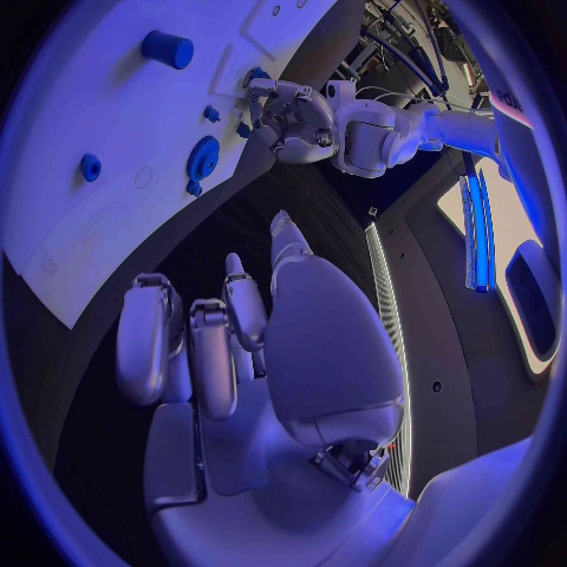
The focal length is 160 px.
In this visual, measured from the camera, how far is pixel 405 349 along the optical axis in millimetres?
1164

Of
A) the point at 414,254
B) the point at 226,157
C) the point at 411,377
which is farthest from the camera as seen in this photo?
the point at 414,254

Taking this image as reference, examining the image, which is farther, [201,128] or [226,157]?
[226,157]

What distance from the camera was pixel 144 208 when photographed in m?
0.149

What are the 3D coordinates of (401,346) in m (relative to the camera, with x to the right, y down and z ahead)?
(1.147, 0.480, 1.198)

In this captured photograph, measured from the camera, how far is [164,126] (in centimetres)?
10.5

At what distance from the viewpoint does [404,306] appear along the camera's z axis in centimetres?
139.8

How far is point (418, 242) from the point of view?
160.3 cm

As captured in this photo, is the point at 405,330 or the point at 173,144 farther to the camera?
the point at 405,330

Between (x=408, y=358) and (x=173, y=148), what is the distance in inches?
68.56

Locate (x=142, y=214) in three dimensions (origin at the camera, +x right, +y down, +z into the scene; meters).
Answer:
(-0.172, -0.069, 0.151)

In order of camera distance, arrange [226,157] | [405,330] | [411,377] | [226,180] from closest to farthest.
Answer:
[226,157] < [226,180] < [411,377] < [405,330]

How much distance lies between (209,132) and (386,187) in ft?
10.174

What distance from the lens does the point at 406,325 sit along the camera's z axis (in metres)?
1.274

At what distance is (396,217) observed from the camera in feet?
7.031

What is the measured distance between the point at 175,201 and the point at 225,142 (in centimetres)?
11.8

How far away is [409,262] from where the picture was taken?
5.244 ft

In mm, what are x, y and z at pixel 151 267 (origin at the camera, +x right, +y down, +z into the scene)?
(-256, -25, 262)

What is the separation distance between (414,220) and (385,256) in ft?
2.308

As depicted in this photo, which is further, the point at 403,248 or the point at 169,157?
the point at 403,248

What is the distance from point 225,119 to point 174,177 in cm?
10.3

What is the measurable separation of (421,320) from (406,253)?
855 millimetres

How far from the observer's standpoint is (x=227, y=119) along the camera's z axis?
0.189m
